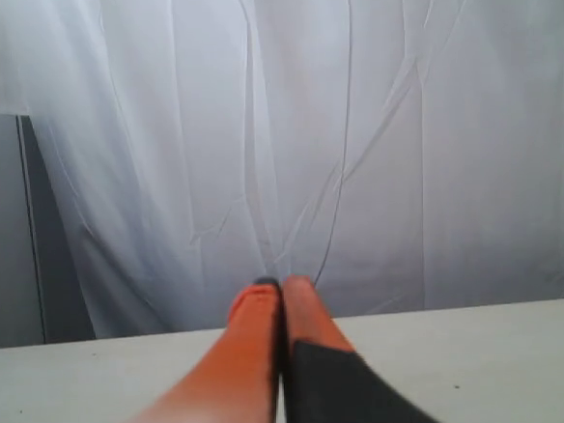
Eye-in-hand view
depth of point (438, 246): 33.6 in.
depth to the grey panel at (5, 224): 35.9 in.
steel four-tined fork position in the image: Steel four-tined fork not found.
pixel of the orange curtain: Not in view.
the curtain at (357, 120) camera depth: 31.2 in.
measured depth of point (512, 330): 26.9 in.
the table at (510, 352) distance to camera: 24.7 in.
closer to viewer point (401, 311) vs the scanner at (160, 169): No scanner in this image.
